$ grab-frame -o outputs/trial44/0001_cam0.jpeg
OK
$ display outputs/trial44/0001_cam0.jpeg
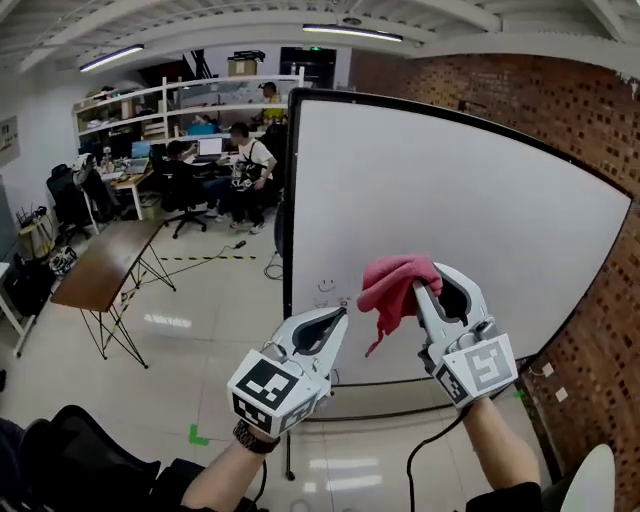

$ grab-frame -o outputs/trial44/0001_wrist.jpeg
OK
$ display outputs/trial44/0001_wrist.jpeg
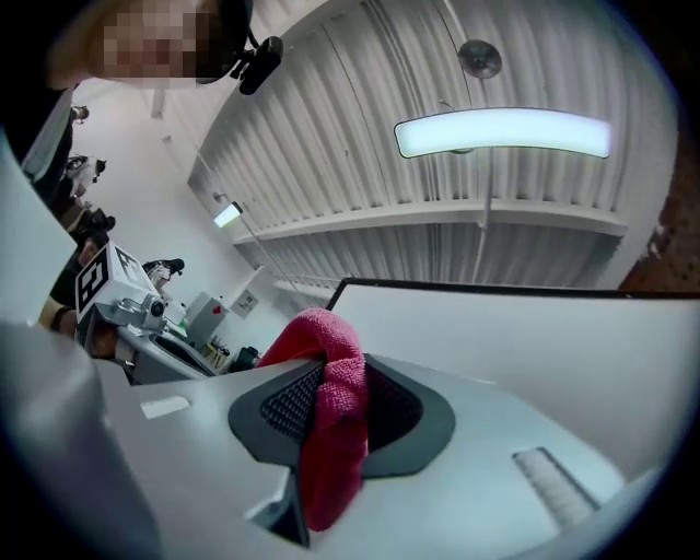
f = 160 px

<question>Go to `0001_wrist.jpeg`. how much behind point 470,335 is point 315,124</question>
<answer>92.7 centimetres.</answer>
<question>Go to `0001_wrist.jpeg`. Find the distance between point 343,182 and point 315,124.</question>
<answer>60.4 centimetres.</answer>
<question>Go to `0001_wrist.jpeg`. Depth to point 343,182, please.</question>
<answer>151.3 centimetres.</answer>
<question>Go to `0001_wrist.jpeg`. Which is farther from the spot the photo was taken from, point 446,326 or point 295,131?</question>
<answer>Point 295,131.</answer>
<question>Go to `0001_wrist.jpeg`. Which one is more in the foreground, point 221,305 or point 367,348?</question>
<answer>Point 367,348.</answer>
